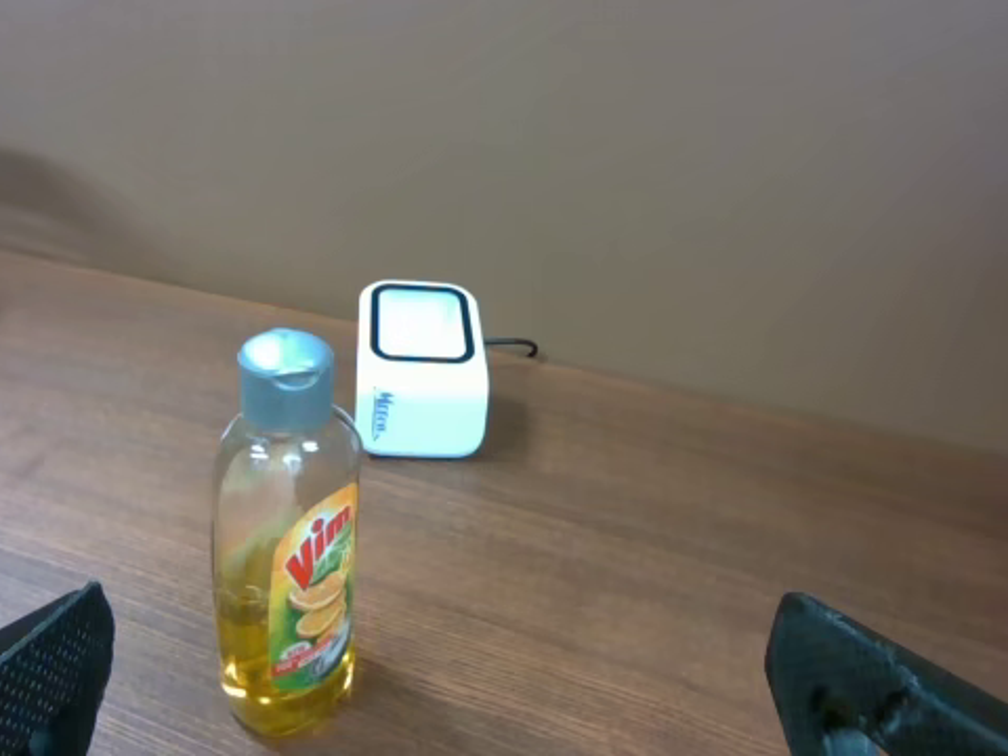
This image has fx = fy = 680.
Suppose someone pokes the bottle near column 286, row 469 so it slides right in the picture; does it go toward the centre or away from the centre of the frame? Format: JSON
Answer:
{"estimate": "toward the centre"}
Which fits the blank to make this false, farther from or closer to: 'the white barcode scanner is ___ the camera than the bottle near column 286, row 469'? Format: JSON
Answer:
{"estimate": "closer to"}
